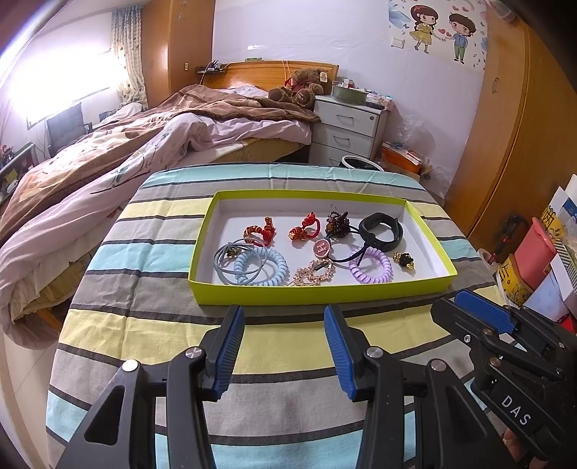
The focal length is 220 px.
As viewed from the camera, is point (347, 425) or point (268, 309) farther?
point (268, 309)

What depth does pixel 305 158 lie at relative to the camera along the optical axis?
1.400 m

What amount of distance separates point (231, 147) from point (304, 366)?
88.6cm

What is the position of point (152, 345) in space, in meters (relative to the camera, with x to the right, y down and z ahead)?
(-0.117, 0.081, 0.155)

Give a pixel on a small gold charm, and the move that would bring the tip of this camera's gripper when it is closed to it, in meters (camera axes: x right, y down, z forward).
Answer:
(404, 261), offset (0.140, -0.025, 0.105)

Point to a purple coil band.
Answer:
(370,269)

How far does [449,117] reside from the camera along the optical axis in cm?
100.5

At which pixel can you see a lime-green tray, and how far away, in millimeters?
(317, 294), 186 millimeters

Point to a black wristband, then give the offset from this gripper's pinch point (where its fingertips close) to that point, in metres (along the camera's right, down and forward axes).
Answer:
[382, 231], offset (0.135, -0.064, 0.157)

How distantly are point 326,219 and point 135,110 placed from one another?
265.4 centimetres

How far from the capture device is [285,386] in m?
0.149

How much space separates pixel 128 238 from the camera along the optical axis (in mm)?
240

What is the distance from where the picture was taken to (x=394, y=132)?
4.169 feet

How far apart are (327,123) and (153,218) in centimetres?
119.6

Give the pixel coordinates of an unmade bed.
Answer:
(144, 144)

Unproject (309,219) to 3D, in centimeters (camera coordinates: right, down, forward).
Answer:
(2.8, -3.9, 25.5)

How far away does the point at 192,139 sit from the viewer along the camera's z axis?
677 mm

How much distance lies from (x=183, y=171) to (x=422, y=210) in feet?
1.487

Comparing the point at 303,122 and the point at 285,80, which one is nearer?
the point at 303,122

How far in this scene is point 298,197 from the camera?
289 millimetres

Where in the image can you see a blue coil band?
(261,267)

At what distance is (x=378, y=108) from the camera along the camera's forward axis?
3.290 ft

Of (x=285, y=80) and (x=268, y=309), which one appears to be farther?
(x=285, y=80)
